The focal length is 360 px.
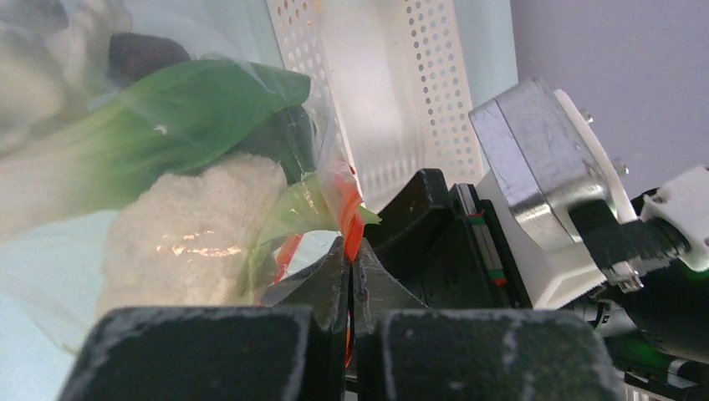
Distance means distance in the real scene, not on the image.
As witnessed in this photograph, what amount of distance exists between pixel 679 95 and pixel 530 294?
67.3 centimetres

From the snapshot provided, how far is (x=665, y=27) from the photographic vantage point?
57.3 centimetres

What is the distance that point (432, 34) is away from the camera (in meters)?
0.46

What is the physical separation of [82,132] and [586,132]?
0.33m

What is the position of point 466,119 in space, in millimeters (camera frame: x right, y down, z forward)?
(139, -103, 457)

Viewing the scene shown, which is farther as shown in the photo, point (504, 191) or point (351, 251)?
point (351, 251)

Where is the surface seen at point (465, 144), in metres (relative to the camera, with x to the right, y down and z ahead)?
(0.140, -0.074, 0.465)

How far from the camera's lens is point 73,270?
0.903ft

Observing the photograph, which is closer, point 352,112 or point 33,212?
point 33,212

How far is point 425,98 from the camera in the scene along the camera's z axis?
0.49m

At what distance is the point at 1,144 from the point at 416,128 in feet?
1.39

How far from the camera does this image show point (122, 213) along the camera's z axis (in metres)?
0.28

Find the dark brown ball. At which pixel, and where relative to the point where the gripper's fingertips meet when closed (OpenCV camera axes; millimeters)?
(142, 55), offset (-181, -143, 154)

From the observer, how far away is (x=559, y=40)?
0.69 metres

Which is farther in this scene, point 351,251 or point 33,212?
point 33,212

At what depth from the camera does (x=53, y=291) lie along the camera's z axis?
269 millimetres

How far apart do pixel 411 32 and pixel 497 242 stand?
0.41 metres

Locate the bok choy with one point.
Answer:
(166, 124)

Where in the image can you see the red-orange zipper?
(349,209)

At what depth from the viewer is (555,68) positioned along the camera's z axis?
2.328 feet
